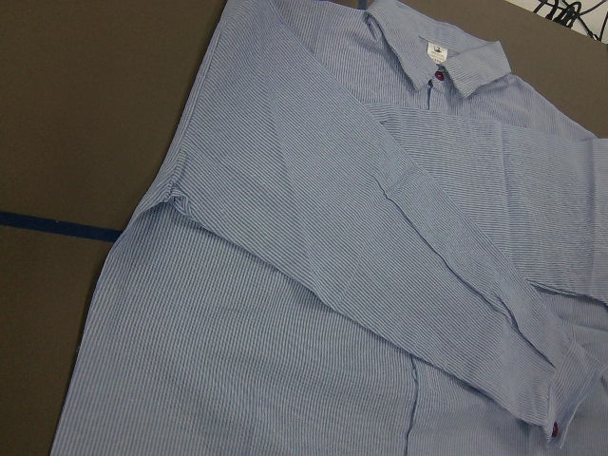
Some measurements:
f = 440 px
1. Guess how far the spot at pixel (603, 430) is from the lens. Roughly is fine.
0.44 meters
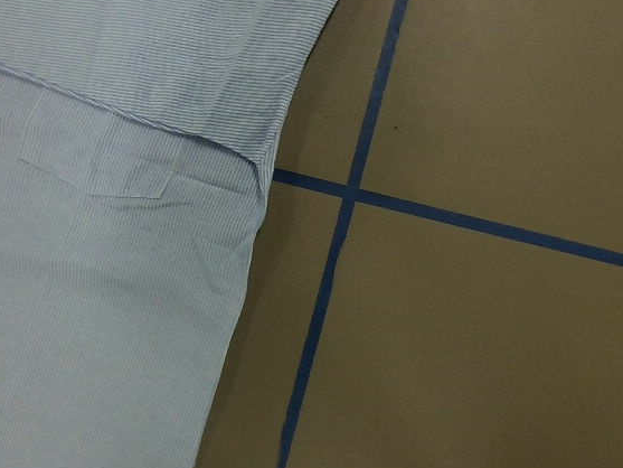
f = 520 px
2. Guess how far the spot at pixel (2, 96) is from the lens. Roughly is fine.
0.40 meters
